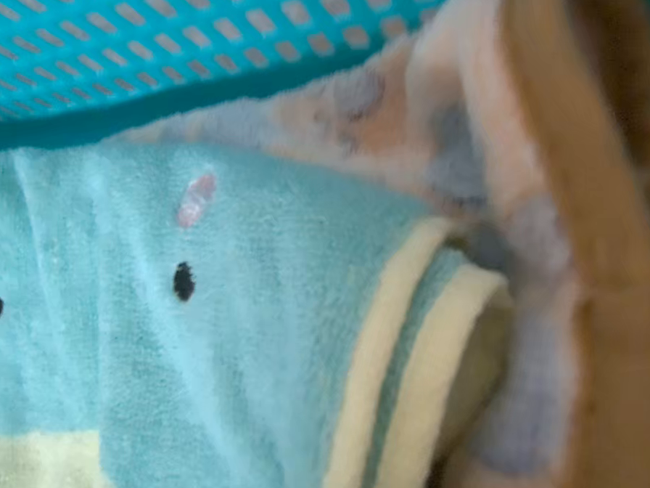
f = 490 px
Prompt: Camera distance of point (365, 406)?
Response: approx. 0.08 m

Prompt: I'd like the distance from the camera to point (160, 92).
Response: approx. 0.17 m

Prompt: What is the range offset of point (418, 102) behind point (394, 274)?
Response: approx. 0.03 m

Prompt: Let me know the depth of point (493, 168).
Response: approx. 0.08 m

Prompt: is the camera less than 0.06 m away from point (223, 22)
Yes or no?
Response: no

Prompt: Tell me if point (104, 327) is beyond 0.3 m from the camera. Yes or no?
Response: no

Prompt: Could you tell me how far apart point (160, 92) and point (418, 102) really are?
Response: approx. 0.10 m

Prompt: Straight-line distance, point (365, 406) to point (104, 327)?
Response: approx. 0.08 m

